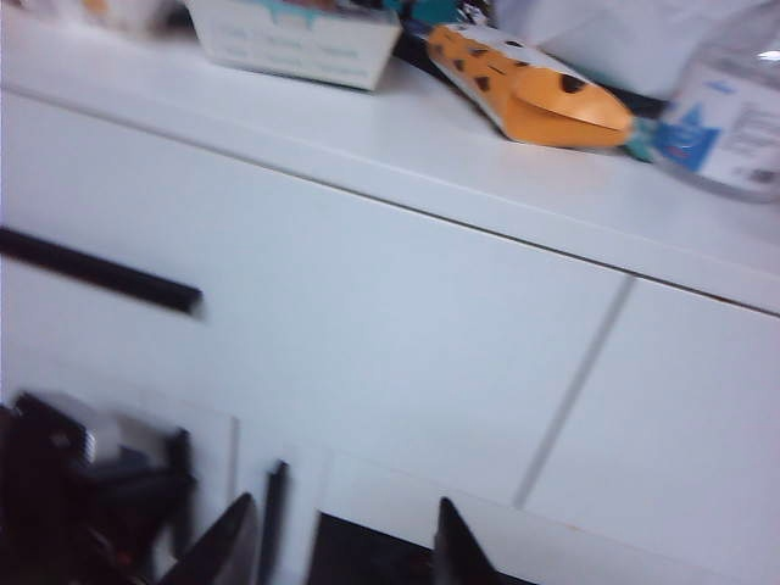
Query: Would a 180 millimeters advance along the gripper axis leave the fingertips short of the level of the tissue box at (x=339, y=45)?
Result: Yes
Query: are your jaws left of the horizontal black bar handle at (x=90, y=268)?
Result: No
Query: The horizontal black bar handle at (x=90, y=268) doesn't move. Which way, right or left, does the tissue box at (x=339, y=45) need to travel in the image to reach it?
Result: Left
Query: On the screen, which way vertically is the tissue box at (x=339, y=45) from the horizontal black bar handle at (x=90, y=268)? Up or down?
Result: Up
